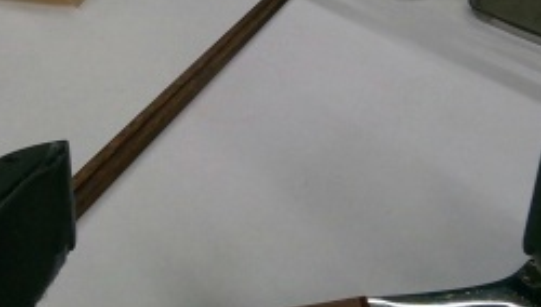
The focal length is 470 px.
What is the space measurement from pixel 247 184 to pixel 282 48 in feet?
0.247

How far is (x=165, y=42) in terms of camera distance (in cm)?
22.6

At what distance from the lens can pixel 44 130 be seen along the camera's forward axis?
198mm

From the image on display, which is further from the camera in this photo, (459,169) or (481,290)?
(459,169)

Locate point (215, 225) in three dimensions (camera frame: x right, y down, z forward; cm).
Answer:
(-1.9, 2.4, 16.0)

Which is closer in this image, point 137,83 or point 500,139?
point 500,139

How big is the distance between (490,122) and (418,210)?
48mm

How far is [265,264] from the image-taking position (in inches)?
5.87

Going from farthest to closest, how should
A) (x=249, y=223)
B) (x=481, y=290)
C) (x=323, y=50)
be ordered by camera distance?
(x=323, y=50) > (x=249, y=223) > (x=481, y=290)

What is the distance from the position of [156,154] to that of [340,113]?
74 millimetres

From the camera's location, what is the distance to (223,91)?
0.656ft

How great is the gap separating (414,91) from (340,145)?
4.0cm

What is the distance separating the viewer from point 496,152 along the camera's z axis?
0.165m

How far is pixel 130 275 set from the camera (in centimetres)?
15.1

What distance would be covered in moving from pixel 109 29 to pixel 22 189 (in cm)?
18.8

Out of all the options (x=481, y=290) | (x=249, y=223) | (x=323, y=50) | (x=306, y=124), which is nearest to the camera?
(x=481, y=290)

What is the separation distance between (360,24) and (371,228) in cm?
10.6

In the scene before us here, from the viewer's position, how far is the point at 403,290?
14.0 centimetres

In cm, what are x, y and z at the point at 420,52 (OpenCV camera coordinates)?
(6.4, -4.3, 20.1)

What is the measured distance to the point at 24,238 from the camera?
0.072 meters

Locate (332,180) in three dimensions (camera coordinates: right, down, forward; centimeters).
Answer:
(2.1, 0.9, 16.6)

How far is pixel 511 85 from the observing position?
184 millimetres

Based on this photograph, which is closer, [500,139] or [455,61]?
[500,139]
